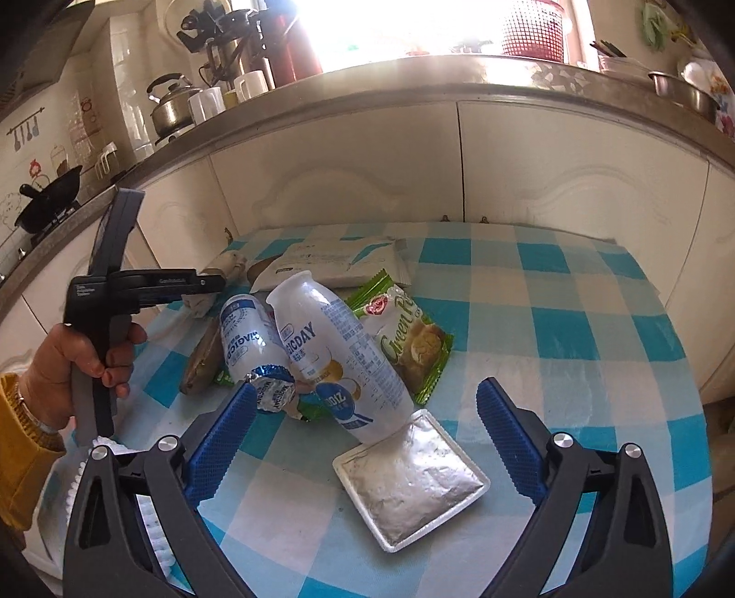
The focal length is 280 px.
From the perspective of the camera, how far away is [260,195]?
41.7cm

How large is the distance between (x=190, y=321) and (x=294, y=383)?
0.20 meters

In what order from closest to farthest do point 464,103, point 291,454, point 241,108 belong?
point 291,454 < point 464,103 < point 241,108

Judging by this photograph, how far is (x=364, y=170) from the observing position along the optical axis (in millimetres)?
345

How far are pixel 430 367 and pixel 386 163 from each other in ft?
0.88

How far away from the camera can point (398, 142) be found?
305 mm

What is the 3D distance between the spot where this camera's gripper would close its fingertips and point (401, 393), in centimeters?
2.1

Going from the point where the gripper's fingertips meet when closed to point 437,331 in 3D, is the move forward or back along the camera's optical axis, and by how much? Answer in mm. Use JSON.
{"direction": "forward", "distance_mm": 57}

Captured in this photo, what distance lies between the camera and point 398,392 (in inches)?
5.48

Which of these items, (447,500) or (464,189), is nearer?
(447,500)

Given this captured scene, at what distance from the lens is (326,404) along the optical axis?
0.14 meters

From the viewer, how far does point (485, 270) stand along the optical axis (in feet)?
0.87

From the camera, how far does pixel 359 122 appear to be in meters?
0.30

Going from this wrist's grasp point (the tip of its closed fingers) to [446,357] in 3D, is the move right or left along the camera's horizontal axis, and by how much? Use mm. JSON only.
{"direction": "right", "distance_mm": 52}

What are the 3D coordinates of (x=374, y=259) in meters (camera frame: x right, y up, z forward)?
(0.005, 0.040, 0.244)

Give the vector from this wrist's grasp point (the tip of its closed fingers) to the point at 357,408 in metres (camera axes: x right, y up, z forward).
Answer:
(-0.007, -0.013, 0.000)

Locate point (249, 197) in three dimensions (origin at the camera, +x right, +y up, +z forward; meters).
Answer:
(-0.203, 0.182, 0.426)

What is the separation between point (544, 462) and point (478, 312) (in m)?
0.17

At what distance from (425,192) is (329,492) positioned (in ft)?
1.12

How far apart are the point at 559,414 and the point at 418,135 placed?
0.32m

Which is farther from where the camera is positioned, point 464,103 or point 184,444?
point 464,103

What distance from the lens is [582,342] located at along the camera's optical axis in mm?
175

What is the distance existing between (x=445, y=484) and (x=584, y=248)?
30.8cm

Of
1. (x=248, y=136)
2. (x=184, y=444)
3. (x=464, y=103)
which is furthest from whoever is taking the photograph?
(x=248, y=136)

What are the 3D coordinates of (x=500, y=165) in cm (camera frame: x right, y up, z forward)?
(15.7, 16.7, 28.3)

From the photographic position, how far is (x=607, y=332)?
174 mm

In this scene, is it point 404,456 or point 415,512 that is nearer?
point 415,512
